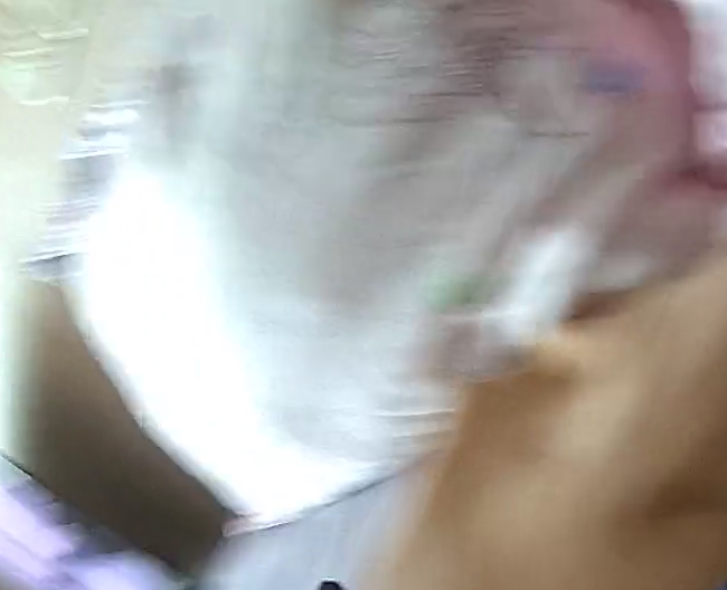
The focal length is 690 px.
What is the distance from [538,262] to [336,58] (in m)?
0.15

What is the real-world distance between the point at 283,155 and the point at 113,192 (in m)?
0.19

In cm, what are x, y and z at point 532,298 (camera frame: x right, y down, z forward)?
(8.9, 0.1, 35.7)

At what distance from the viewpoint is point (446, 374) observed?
1.347 ft

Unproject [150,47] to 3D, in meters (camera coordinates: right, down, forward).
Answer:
(-0.142, -0.161, 0.410)

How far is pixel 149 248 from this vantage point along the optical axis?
486 millimetres

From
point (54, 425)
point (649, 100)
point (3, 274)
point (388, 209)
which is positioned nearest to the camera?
point (649, 100)

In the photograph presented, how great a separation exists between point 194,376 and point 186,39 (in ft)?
0.83

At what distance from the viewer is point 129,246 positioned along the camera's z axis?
0.51 meters

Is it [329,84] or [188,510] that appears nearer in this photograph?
[329,84]

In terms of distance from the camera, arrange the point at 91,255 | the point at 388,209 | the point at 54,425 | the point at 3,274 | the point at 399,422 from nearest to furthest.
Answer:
the point at 388,209, the point at 399,422, the point at 91,255, the point at 3,274, the point at 54,425

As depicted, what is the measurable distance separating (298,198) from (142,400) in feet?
1.10

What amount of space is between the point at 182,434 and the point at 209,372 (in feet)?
0.39

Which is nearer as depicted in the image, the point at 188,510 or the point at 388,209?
the point at 388,209

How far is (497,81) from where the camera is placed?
1.057ft

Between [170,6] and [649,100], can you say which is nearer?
[649,100]

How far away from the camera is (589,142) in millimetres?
319

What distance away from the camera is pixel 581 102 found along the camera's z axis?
315 mm

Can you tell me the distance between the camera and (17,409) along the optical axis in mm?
1013

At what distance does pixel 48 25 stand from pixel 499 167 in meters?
0.47

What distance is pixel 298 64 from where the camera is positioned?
351 mm

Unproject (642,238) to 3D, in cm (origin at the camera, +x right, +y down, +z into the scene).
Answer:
(13.7, -3.1, 32.4)

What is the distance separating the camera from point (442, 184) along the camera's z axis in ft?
1.16
